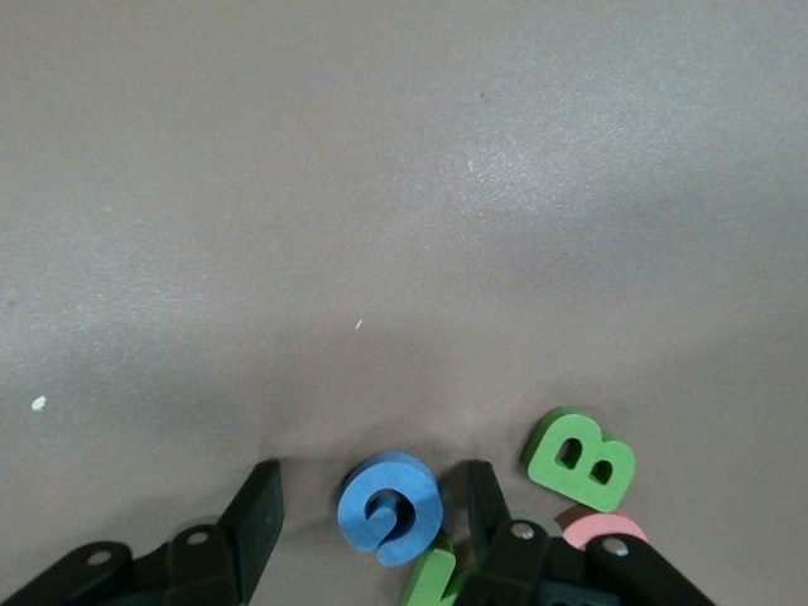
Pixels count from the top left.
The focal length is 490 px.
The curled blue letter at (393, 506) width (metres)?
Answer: I'd say 0.032 metres.
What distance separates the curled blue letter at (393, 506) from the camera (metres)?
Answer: Depth: 0.153 metres.
